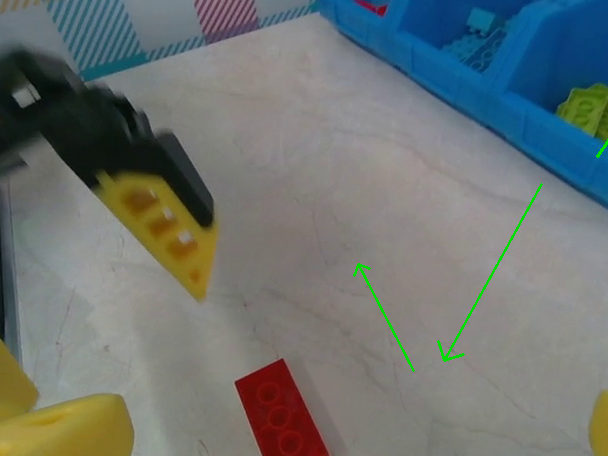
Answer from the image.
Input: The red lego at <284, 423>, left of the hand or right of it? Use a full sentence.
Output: For alignment with the red lego at <284, 423>, the direction of travel is left.
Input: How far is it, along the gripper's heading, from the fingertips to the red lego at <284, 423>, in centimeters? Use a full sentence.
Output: The fingertips would draw level with the red lego at <284, 423> after a forward move of 11.6 cm.
